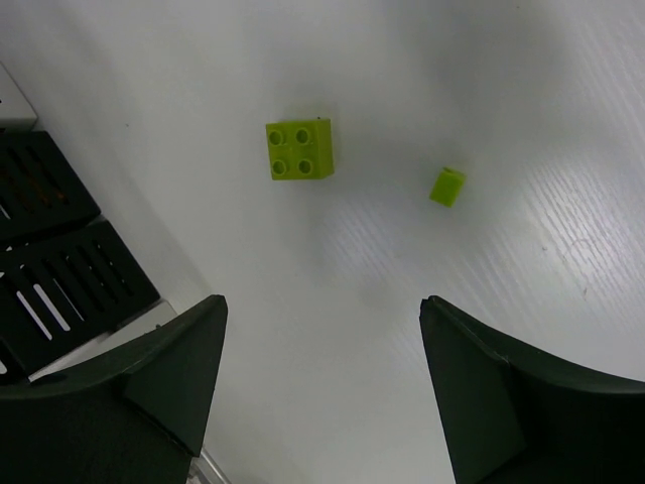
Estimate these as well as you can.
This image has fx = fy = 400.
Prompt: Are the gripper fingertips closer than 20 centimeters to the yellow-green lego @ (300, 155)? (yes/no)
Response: yes

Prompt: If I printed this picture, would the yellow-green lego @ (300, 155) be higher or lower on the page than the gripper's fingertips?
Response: higher

